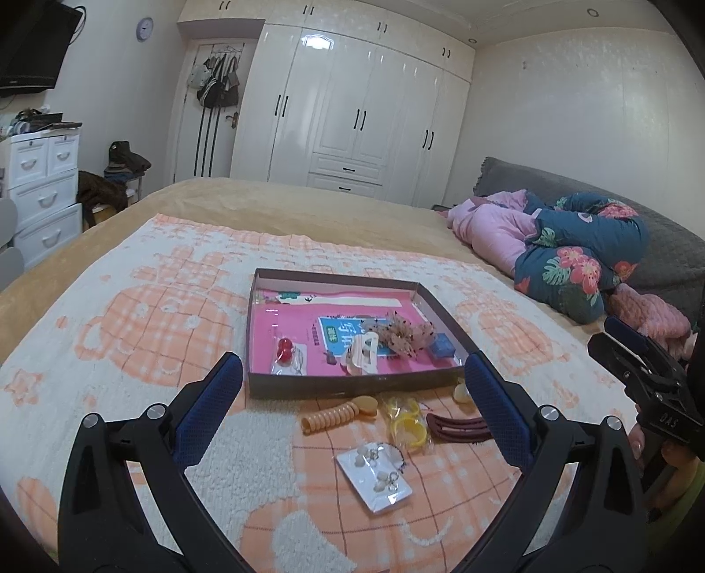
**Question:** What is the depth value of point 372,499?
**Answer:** 0.16 m

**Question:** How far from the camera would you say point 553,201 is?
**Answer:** 1.34 m

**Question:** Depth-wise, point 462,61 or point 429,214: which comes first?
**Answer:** point 429,214

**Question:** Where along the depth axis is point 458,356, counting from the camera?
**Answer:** 0.38 m

